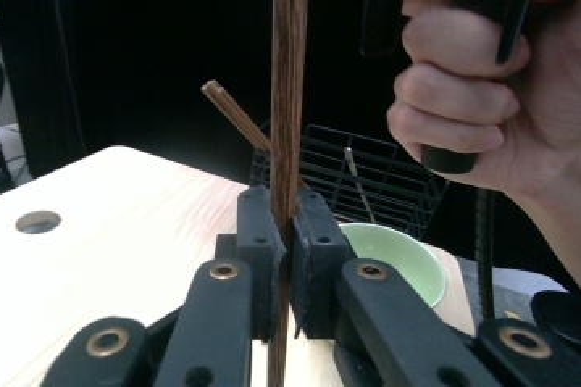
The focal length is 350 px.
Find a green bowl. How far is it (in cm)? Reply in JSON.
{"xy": [383, 244], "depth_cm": 36.5}
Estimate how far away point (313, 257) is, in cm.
7.9
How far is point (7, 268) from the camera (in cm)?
35.6
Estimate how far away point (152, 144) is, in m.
1.401
